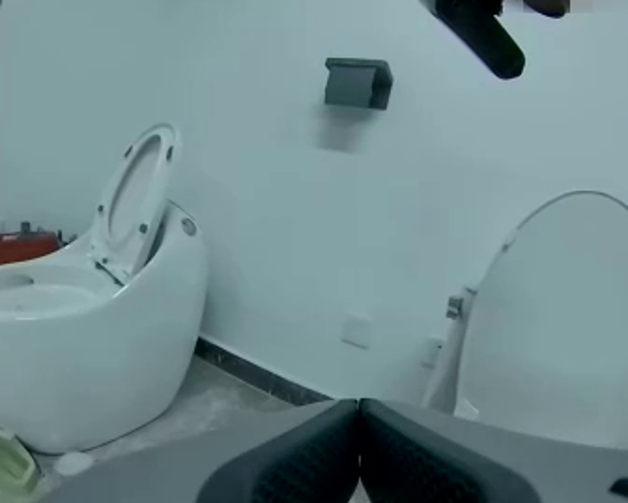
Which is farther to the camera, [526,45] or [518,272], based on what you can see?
[526,45]

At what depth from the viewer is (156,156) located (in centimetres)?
78.3

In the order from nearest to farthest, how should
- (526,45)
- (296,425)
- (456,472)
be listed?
1. (456,472)
2. (296,425)
3. (526,45)

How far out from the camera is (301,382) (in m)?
0.99

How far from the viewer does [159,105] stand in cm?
125.1

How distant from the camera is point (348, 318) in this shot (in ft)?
2.96

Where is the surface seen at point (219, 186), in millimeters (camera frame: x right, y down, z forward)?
(-377, -260, 1109)

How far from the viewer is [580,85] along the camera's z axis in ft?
1.84

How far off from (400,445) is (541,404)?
0.50 metres

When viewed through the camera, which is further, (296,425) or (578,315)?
(578,315)

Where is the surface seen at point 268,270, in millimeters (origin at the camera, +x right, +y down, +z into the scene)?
(-167, 67, 1026)

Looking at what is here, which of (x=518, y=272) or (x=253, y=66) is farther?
(x=253, y=66)

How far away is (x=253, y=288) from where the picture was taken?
105.8cm

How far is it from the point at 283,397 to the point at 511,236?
0.96 m

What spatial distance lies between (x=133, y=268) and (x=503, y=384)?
825 mm

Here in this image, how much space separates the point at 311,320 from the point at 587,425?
2.689 ft

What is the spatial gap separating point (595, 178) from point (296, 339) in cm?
110.7

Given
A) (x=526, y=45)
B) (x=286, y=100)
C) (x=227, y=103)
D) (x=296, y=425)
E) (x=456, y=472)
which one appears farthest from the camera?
(x=227, y=103)

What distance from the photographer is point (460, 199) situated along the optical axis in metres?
0.74

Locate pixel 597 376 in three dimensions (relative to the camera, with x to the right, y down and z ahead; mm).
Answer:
(484, 216, 314)

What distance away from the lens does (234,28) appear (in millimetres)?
1070

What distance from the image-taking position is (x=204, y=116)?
44.70 inches

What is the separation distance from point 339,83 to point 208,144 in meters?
0.62
